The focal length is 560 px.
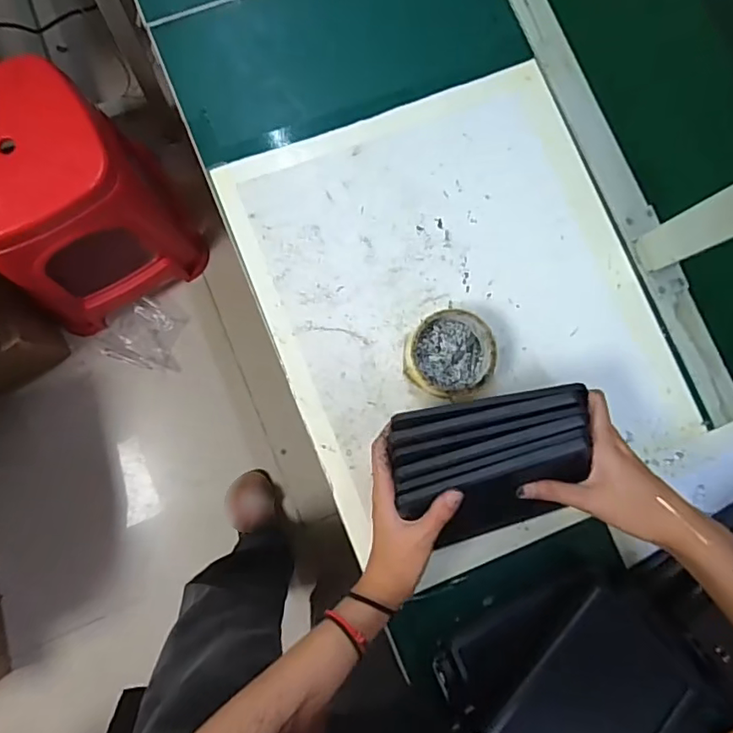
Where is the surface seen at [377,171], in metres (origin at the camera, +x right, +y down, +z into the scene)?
(0.012, -0.214, 0.597)

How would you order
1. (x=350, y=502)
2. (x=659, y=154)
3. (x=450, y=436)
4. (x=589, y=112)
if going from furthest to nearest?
(x=659, y=154), (x=589, y=112), (x=350, y=502), (x=450, y=436)

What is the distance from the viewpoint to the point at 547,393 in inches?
18.51

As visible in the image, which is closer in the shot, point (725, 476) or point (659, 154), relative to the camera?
point (725, 476)

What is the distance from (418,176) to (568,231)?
0.18 m

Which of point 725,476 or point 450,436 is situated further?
point 725,476

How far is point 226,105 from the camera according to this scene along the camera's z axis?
1.912ft

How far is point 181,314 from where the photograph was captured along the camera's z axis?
128.5cm

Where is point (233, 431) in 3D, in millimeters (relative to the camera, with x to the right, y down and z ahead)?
(-317, 154, 1322)

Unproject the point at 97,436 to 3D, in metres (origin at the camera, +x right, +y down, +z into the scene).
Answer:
(-0.623, 0.160, 1.275)

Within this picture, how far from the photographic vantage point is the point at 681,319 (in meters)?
0.62

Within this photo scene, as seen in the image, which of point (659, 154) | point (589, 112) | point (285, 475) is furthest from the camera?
point (285, 475)

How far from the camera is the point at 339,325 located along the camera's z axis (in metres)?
0.58

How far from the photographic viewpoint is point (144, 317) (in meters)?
1.26

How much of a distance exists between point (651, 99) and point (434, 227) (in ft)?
1.71

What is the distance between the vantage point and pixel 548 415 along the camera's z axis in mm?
469

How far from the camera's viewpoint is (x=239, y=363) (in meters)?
1.33

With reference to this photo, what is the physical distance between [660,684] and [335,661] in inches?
11.71

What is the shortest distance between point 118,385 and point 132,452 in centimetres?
15.9

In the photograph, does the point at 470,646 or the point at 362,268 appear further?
the point at 362,268

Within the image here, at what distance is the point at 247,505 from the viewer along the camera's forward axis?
1270 mm

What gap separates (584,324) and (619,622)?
28.7 centimetres

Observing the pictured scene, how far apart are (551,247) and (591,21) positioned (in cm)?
52.3
